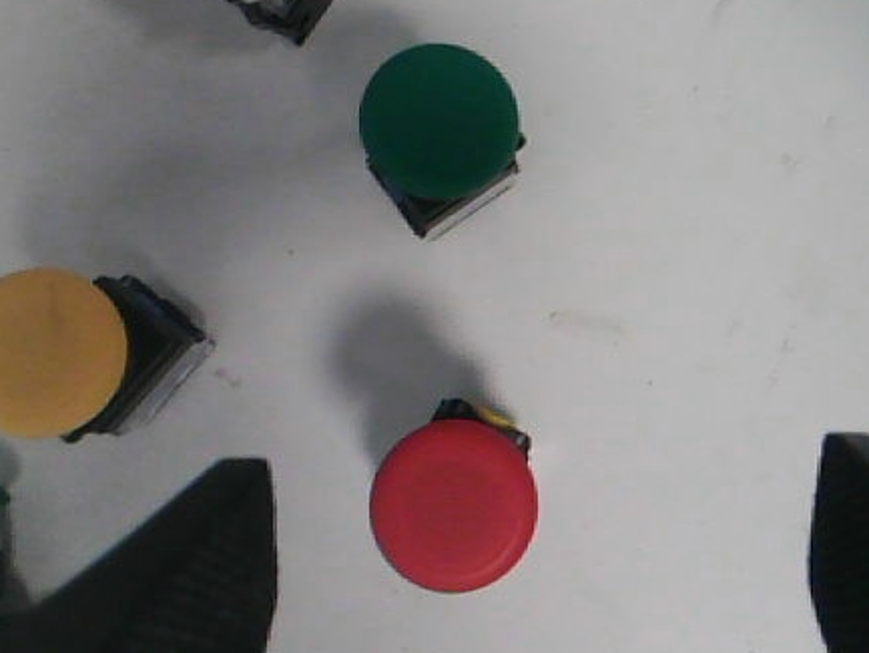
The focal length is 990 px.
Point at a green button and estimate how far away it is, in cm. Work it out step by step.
Position in the image: (440, 111)
Opposite edges: (374, 174), (507, 81)
Span in the image = sqrt((507 - 374)^2 + (174 - 81)^2) = 162 px
True span ≈ 4.0 cm
Distance from the camera = focal length * true span / span in the image = 990 * 4.0 / 162 = 24.4 cm
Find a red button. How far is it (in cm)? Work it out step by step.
Position in the image: (454, 503)
Opposite edges: (399, 441), (520, 562)
Span in the image = sqrt((520 - 399)^2 + (562 - 441)^2) = 171 px
True span ≈ 4.0 cm
Distance from the camera = focal length * true span / span in the image = 990 * 4.0 / 171 = 23.2 cm
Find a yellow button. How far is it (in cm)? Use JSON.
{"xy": [37, 352], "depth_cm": 22.6}
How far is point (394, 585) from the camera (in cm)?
30.1
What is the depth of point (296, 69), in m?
0.314
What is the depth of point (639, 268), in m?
0.315
